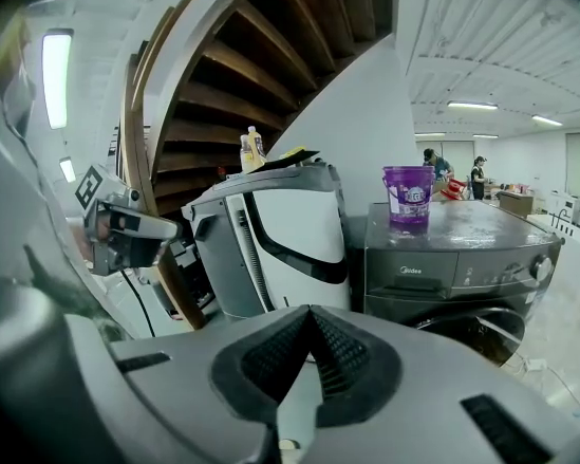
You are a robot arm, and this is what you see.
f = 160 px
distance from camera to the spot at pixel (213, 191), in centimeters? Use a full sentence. From the viewpoint of this photo, the spot at pixel (213, 191) is 62.1 centimeters away.
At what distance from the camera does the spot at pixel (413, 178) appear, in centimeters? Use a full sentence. From the viewpoint of this photo, the spot at pixel (413, 178) is 36.3 centimeters away.
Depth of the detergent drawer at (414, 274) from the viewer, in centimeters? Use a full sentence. The depth of the detergent drawer at (414, 274) is 28.8 centimeters.
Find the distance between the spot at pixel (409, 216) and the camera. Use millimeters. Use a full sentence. Measured from the camera, the spot at pixel (409, 216) is 412 millimeters away.
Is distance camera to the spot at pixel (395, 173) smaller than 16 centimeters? nope
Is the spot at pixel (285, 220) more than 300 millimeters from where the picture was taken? yep
